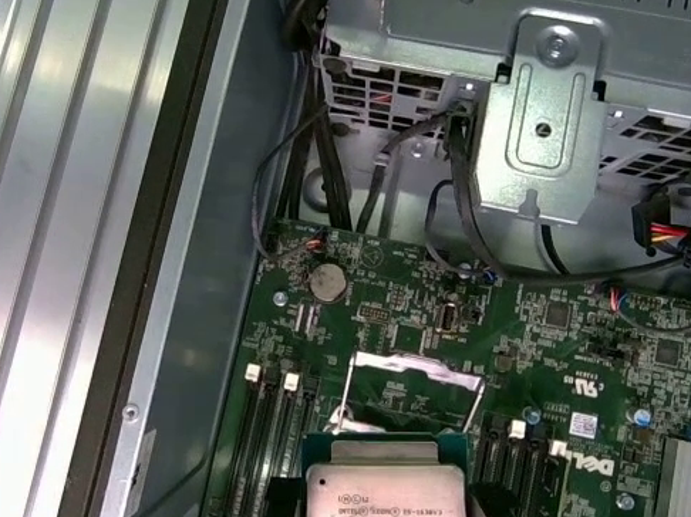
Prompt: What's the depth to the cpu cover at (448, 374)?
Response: 30.3 cm

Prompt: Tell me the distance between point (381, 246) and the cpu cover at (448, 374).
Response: 7.6 cm

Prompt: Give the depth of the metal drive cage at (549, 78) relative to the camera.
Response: 23.2 cm

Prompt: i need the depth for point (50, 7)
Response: 34.3 cm

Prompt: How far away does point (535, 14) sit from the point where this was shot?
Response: 23.4 cm

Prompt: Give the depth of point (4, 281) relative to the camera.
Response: 33.3 cm

